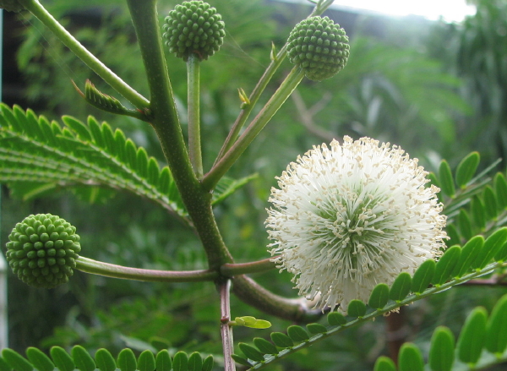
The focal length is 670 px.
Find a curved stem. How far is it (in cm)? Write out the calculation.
Position in the image: (142, 273)
Endpoints: (76, 266), (215, 278)
Apparent size = sqrt((215 - 76)^2 + (278 - 266)^2) = 140 px
Real size ≈ 2.1 cm
Depth = focal length * real size / apparent size = 670 * 2.1 / 140 = 10.1 cm
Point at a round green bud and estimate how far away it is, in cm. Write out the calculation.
Position in the image: (43, 250)
Endpoints: (38, 286), (48, 214)
Apparent size = sqrt((48 - 38)^2 + (286 - 214)^2) = 73 px
Real size ≈ 1.0 cm
Depth = focal length * real size / apparent size = 670 * 1.0 / 73 = 9.2 cm
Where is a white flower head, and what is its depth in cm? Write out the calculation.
Position in the image: (353, 219)
Endpoints: (272, 253), (436, 187)
Apparent size = sqrt((436 - 272)^2 + (253 - 187)^2) = 177 px
Real size ≈ 2.7 cm
Depth = focal length * real size / apparent size = 670 * 2.7 / 177 = 10.2 cm
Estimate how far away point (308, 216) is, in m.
0.101
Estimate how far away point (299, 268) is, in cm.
10.0
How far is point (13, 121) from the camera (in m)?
0.117
